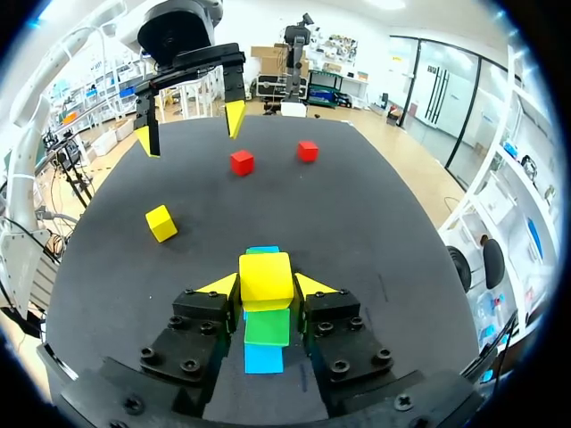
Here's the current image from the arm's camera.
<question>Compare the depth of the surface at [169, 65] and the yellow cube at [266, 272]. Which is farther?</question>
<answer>the surface at [169, 65]</answer>
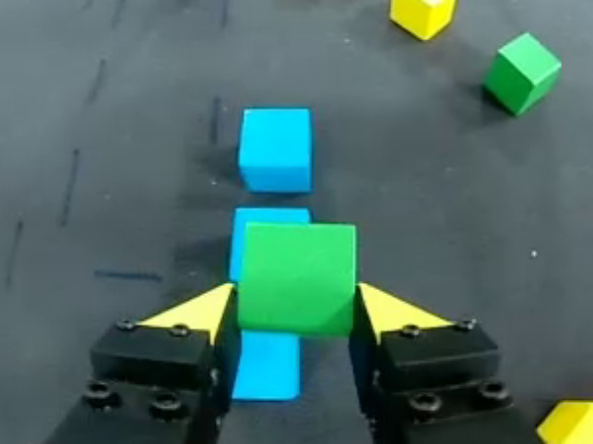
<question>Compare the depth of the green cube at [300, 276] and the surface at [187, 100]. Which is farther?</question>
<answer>the surface at [187, 100]</answer>
